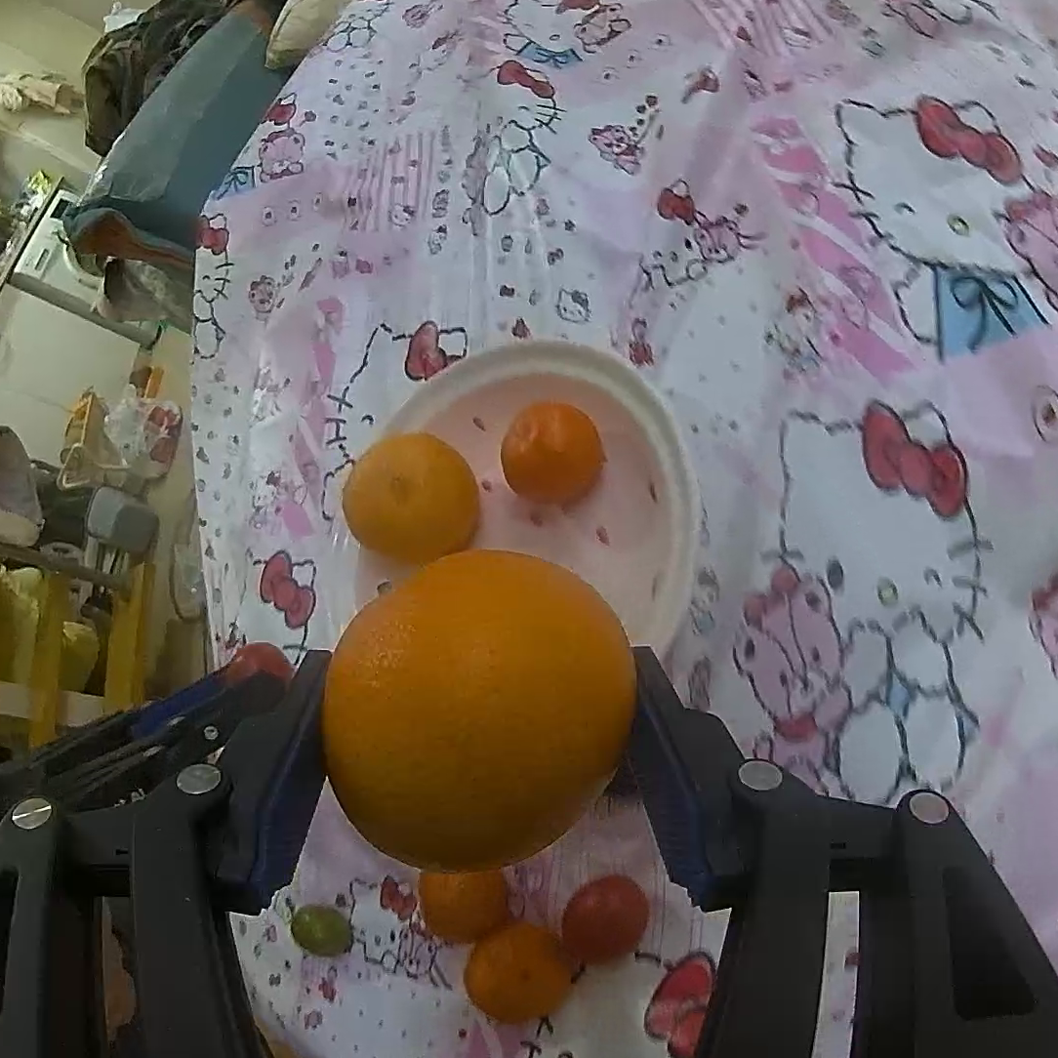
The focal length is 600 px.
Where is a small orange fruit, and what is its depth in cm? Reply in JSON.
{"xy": [553, 456], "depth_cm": 24.2}
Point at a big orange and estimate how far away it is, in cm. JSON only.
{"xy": [478, 694], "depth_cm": 9.0}
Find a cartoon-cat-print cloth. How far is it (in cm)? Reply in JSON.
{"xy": [906, 165], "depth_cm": 17.8}
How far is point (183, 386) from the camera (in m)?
1.962
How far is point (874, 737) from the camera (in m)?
0.154
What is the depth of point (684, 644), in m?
0.212
